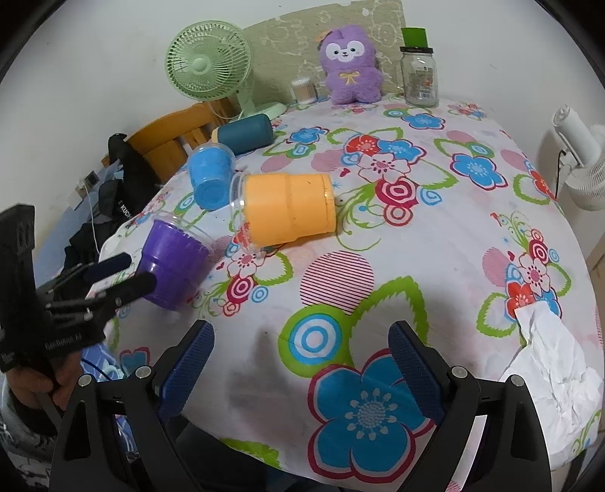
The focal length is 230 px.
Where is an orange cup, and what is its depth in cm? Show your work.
Location: (282, 207)
Endpoints: (283, 173), (283, 243)
Apparent span = 243 - 173 = 70 px
True span ≈ 5.9 cm
Distance = focal length · true span / apparent span = 230 · 5.9 / 70 = 19.4 cm
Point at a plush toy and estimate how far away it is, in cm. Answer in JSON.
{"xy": [358, 77], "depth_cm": 39.3}
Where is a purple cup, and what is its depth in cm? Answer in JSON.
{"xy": [177, 248], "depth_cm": 18.2}
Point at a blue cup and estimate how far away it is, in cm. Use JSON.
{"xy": [211, 164], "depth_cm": 27.5}
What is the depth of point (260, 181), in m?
0.178
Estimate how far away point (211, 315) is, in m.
0.195
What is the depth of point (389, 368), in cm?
13.0
